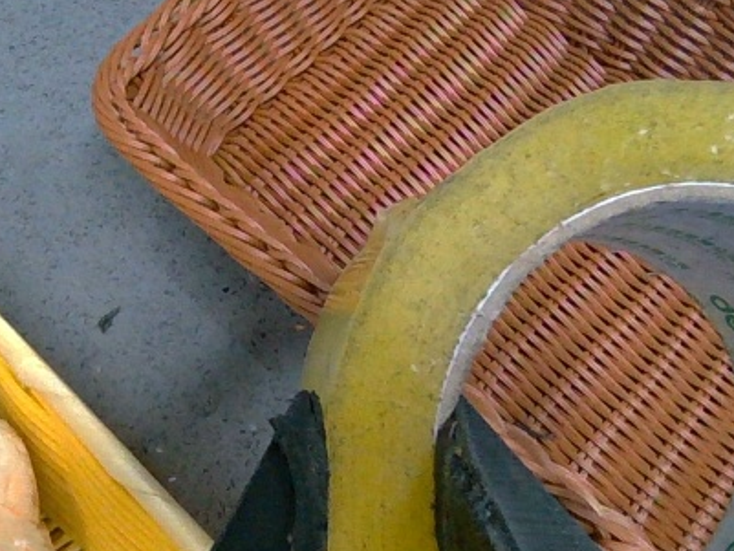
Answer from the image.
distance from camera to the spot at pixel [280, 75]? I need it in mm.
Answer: 338
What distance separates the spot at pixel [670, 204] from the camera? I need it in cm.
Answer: 10.7
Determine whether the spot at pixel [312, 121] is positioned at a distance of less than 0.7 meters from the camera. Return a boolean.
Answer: true
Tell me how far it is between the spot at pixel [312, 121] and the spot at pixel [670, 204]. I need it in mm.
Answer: 245
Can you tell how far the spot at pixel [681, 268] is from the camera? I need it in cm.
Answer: 14.1
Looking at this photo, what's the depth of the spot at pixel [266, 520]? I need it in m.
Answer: 0.073
